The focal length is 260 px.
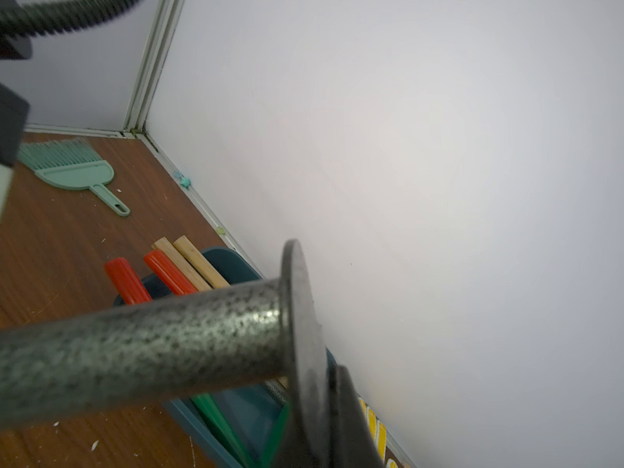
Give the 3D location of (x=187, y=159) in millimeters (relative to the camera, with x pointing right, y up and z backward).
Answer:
(-328, 183, -702)

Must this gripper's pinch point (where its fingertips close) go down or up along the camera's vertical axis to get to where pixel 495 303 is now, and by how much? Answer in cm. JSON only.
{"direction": "down", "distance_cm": 5.5}

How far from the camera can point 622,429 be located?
373mm

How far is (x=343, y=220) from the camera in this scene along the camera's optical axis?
1.722ft

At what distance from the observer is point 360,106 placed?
0.468m

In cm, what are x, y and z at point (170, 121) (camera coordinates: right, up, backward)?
(-37.5, 27.8, -70.5)

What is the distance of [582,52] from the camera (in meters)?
0.331

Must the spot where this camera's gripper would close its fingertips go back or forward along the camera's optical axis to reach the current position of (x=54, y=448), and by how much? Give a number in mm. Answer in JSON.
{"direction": "forward", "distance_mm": 205}

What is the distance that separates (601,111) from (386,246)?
1.086ft

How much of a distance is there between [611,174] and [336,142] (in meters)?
0.395

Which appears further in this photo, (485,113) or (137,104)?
(137,104)

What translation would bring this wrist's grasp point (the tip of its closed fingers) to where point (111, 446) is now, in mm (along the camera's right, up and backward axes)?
(-253, -191, -231)

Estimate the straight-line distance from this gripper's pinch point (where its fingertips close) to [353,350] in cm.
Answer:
51.6

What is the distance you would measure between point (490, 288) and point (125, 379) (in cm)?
49.6

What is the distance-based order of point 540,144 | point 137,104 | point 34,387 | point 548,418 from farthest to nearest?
point 137,104, point 548,418, point 540,144, point 34,387

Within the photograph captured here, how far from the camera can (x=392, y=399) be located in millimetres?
546

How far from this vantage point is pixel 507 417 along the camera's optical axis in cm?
44.6

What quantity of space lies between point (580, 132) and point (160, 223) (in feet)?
2.471

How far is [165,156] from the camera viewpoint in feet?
2.420

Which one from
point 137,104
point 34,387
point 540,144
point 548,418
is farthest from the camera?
point 137,104

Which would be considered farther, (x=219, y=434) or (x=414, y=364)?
(x=414, y=364)

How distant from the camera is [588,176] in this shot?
349 mm

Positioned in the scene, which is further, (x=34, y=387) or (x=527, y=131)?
(x=527, y=131)

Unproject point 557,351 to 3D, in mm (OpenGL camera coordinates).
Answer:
(379, -170, -396)

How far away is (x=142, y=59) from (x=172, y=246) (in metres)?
0.447

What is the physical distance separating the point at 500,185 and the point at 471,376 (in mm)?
315

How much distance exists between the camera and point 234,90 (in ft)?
1.932
